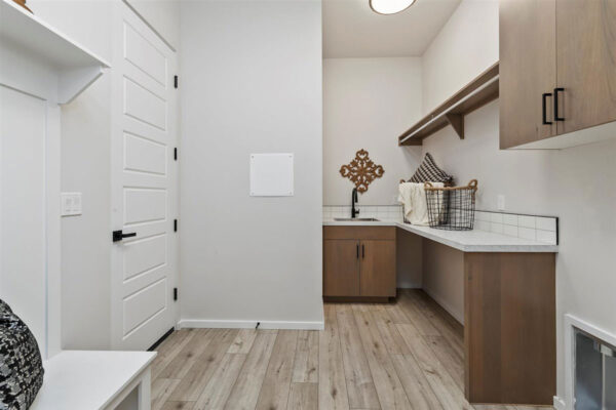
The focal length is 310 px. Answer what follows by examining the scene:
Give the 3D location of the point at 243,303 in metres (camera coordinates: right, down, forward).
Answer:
(-0.57, 0.87, 2.70)

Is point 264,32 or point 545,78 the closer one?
point 545,78

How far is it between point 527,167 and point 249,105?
6.96 ft

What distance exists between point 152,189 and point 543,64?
2.42 m

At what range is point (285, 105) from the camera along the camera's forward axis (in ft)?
8.72

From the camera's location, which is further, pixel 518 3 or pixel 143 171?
pixel 143 171

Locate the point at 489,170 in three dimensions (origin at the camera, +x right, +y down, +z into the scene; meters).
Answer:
(1.38, -0.26, 2.33)

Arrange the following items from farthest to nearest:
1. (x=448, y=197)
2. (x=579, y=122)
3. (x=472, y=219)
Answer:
(x=448, y=197) > (x=472, y=219) > (x=579, y=122)

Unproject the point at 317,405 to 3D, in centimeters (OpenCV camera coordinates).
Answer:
(5, 109, 166)

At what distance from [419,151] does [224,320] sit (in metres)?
2.97

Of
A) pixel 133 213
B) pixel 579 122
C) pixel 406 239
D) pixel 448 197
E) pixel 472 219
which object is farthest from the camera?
pixel 406 239

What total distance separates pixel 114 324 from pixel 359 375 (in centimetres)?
154

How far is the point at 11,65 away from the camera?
45.6 inches

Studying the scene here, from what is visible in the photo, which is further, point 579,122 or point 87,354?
point 87,354

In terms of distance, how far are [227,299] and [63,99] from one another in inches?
74.9

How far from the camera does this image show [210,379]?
6.20ft

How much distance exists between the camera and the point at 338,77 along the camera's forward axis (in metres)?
3.88

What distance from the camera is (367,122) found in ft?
12.7

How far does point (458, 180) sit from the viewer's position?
2883mm

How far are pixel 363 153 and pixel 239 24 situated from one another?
78.2 inches

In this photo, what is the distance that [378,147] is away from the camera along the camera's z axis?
3857mm

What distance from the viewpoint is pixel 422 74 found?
12.5ft

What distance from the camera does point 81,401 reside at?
0.99 m
